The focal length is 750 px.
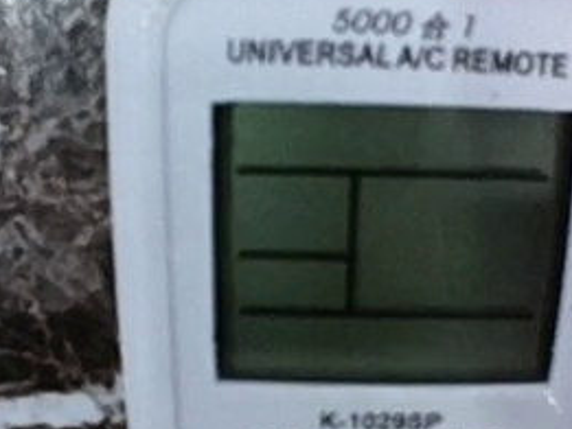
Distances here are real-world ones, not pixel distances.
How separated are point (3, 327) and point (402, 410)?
52mm

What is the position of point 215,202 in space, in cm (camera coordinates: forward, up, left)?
(6.2, 0.1, 0.6)

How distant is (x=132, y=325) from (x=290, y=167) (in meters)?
0.02

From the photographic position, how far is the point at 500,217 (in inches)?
2.42

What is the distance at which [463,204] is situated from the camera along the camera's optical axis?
0.06m

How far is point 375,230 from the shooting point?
6.2 cm

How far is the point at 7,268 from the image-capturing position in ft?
0.29

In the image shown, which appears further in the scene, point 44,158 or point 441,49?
point 44,158

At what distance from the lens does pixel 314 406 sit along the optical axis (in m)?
0.07

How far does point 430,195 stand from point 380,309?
0.035 feet

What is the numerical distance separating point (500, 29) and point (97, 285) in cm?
5.5

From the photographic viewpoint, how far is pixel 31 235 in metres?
0.09

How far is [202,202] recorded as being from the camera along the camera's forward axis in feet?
0.20

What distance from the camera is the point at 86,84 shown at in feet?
0.27

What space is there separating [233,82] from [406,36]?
14 millimetres

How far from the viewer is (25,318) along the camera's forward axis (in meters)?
0.09

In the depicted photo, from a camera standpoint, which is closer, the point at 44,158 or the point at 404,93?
the point at 404,93

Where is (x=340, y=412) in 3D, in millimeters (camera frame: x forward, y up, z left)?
(67, -18, -5)

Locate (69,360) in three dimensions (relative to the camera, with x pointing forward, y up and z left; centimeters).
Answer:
(9.0, -1.8, 2.7)

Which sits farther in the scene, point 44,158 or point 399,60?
point 44,158

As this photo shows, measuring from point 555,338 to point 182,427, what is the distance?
3.5cm
